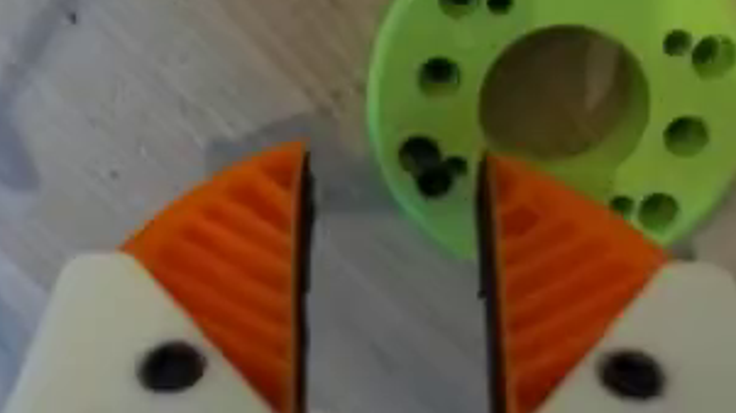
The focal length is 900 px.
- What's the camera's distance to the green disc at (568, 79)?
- Roughly 8.5in.
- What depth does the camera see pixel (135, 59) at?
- Roughly 8.7in.
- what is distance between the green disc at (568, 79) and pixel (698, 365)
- Roughly 3.5in.
